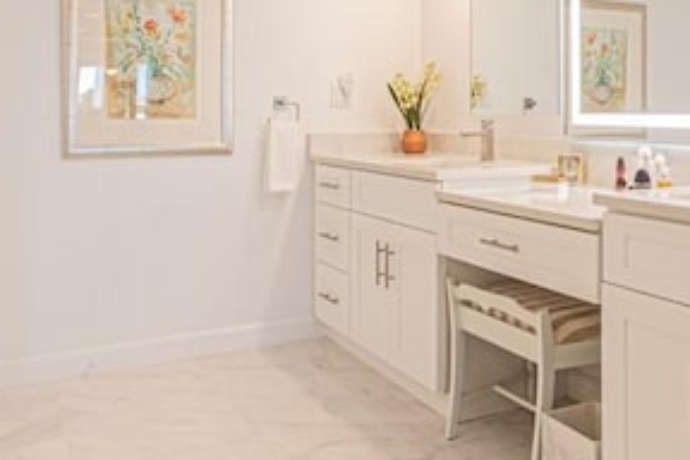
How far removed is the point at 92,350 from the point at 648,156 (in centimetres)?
241

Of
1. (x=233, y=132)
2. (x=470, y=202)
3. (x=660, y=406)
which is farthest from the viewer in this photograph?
(x=233, y=132)

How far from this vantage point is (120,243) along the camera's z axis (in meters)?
3.38

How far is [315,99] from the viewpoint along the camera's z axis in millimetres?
3649

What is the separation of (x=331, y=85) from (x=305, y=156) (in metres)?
0.38

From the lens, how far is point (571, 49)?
111 inches

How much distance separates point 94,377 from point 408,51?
2137 millimetres

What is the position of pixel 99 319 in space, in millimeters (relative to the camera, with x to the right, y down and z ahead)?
(-1055, 373, 3376)

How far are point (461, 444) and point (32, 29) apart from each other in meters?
2.33

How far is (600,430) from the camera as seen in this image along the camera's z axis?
2.07 meters

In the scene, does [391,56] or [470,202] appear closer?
[470,202]

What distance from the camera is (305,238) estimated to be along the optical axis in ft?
12.2

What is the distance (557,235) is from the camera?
2.05 metres

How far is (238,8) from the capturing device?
3.43m

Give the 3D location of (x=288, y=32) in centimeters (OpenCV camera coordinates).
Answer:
(-27, -96, 355)

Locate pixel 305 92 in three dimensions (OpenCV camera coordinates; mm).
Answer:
(-188, -681, 3625)

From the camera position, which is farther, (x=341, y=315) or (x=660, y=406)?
(x=341, y=315)

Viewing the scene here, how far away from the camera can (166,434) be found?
2754 millimetres

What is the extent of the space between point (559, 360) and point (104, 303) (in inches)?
80.6

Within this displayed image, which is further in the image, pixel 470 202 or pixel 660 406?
pixel 470 202

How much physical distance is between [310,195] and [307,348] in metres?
0.73

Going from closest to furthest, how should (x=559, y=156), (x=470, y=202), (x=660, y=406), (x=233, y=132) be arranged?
(x=660, y=406) → (x=470, y=202) → (x=559, y=156) → (x=233, y=132)

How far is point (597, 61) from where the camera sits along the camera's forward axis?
2.75 metres
